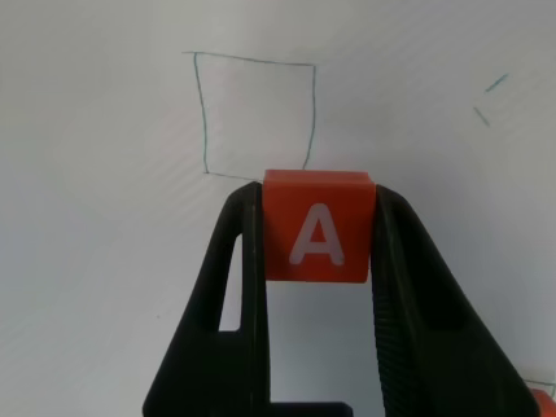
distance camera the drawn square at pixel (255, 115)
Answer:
Roughly 174 mm
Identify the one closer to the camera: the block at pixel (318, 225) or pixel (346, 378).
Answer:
The block at pixel (318, 225)
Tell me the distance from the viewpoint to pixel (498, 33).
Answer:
Roughly 165 mm
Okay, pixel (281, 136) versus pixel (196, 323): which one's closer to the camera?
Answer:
Pixel (196, 323)
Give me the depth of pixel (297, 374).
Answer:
Roughly 197 mm
